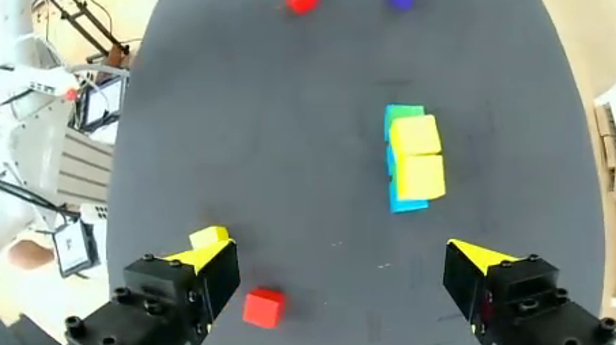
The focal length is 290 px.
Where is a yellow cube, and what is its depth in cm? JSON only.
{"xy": [419, 173], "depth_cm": 20.8}
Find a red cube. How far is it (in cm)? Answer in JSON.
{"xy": [265, 303], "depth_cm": 22.7}
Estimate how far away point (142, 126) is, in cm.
30.5
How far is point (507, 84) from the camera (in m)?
0.34
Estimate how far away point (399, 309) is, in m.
0.26
